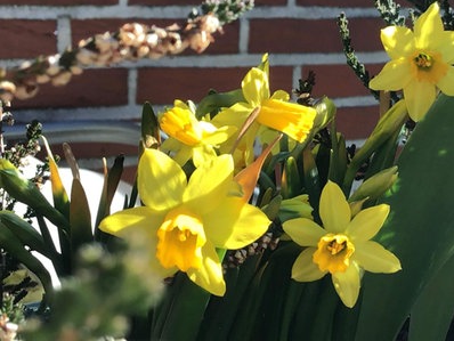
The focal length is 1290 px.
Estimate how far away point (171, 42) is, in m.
0.37
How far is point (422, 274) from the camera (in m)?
0.59
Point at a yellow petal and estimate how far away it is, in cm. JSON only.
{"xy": [134, 221], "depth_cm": 47.4}
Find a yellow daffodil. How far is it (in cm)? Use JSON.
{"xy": [188, 217], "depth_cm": 46.8}
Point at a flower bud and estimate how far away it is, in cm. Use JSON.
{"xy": [375, 185], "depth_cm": 53.9}
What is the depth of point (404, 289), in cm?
59.0
